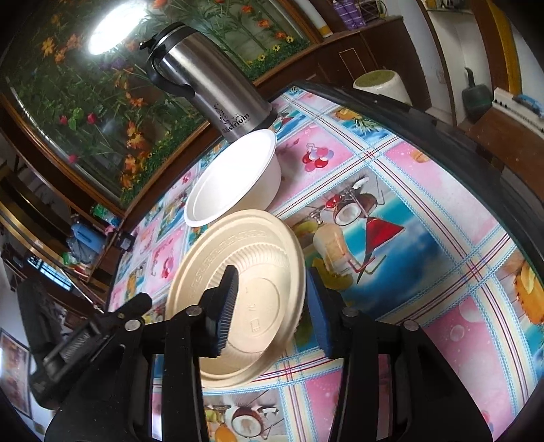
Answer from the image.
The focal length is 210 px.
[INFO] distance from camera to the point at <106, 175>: 45.5 in
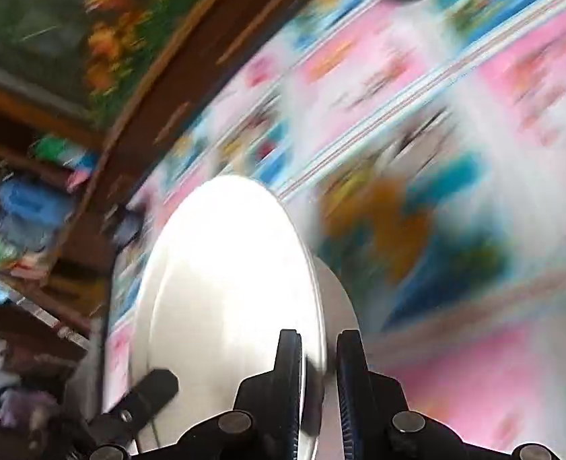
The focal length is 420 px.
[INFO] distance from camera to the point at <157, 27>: 44.2 in
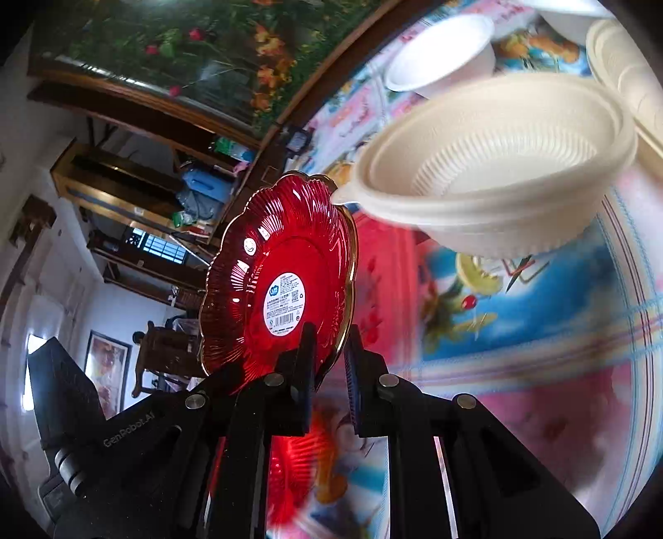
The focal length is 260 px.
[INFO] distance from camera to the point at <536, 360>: 3.3 in
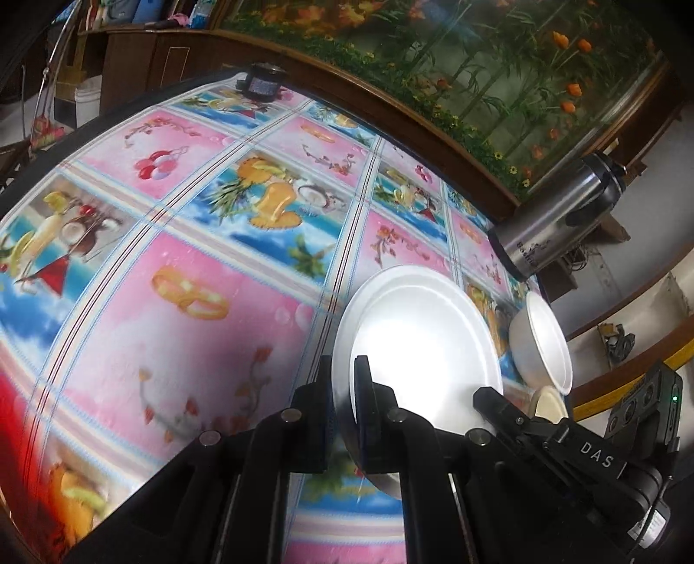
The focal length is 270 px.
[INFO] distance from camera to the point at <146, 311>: 4.8 in
